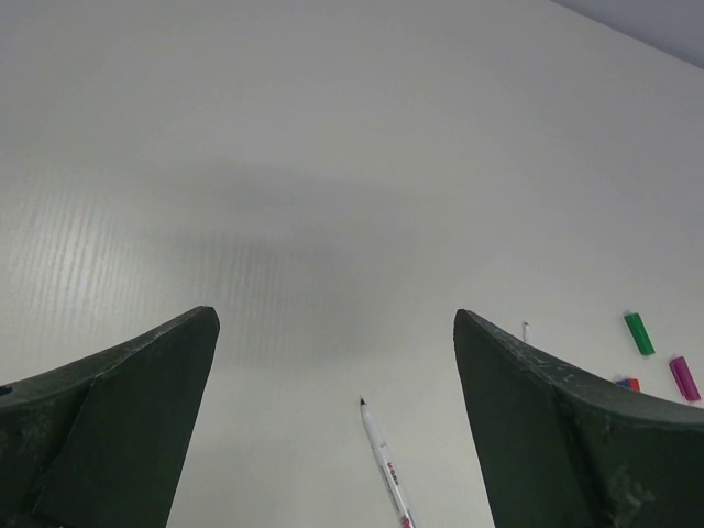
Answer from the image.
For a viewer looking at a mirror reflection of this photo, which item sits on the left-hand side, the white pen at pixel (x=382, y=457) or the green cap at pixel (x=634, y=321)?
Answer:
The green cap.
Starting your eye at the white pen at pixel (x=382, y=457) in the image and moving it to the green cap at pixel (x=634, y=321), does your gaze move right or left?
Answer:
Right.
